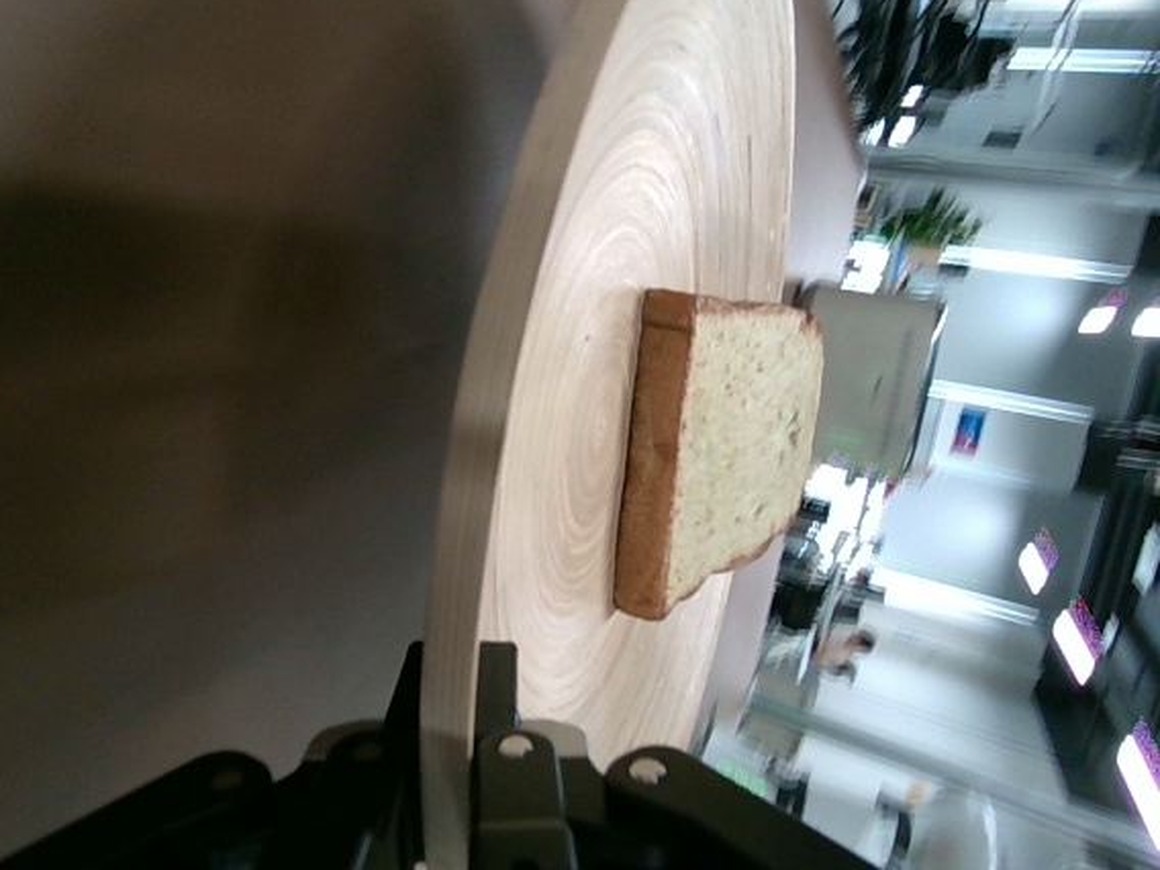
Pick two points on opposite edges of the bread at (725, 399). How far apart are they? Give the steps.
Actual size ≈ 10.9 cm
Edge pixels: (705, 581), (736, 301)
Apparent size = sqrt((736 - 705)^2 + (581 - 301)^2) = 282 px
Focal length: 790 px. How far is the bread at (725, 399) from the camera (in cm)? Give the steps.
Distance = focal length * actual size / apparent size = 790 * 10.9 / 282 = 30.5 cm
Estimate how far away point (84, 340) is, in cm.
14.8
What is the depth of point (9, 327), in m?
0.135
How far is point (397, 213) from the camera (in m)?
0.229
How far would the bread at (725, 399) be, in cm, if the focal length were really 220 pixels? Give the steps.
Distance = focal length * actual size / apparent size = 220 * 10.9 / 282 = 8.5 cm
